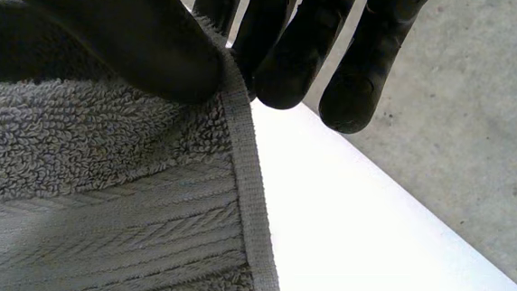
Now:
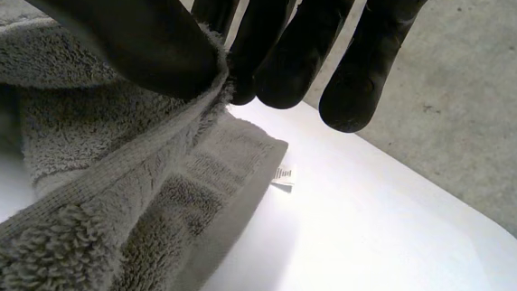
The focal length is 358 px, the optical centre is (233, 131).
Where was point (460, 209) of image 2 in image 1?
out of view
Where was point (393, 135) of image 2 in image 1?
[468, 213]
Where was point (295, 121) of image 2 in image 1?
[352, 185]
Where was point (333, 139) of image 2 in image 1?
[395, 212]
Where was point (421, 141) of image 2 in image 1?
[504, 228]
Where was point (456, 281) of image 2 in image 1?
out of view
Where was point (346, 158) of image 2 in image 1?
[408, 242]
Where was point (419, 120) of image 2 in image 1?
[506, 203]
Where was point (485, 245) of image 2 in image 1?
out of view
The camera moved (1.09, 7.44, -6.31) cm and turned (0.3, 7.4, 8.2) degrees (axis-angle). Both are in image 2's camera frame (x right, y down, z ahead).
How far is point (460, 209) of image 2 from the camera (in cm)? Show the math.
Same point in image 1: out of view, so can't triangulate
Estimated depth: about 58.2 cm
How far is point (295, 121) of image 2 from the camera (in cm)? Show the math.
Same point in image 1: (352, 185)
Lens distortion: small
With the camera's turn undone = (352, 185) rotated by (-0.3, -7.4, -8.2) degrees = (309, 171)
Disparity in y = 171 - 121 = 50 px
Pixels from centre = 171 - 131 = 40 px
Depth = (focal length * move down - pixels from centre * move ahead) / disparity = (358 * 7.44 - 40 * (-6.31)) / 50 = (2663.52 - (-252.4)) / 50 = 2915.92 / 50 = 58.3 cm
